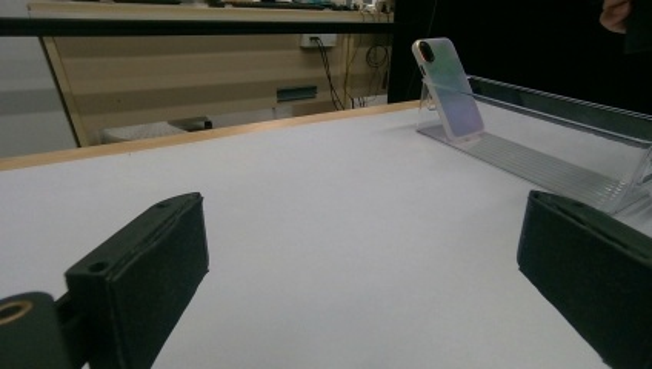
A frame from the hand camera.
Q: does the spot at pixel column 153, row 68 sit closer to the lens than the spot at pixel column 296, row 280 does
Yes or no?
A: No
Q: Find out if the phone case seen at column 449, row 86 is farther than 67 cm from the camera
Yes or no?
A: No
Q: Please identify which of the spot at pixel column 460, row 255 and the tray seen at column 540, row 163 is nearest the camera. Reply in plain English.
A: Of the spot at pixel column 460, row 255 and the tray seen at column 540, row 163, nearest the camera position is the spot at pixel column 460, row 255.
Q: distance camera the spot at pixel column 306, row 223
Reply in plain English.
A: The camera sees the spot at pixel column 306, row 223 at a depth of 27.4 cm.
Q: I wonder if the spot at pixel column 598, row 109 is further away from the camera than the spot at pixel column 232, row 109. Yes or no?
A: No
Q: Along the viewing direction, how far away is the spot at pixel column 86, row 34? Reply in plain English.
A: Seen from the camera, the spot at pixel column 86, row 34 lies at a depth of 85.0 cm.
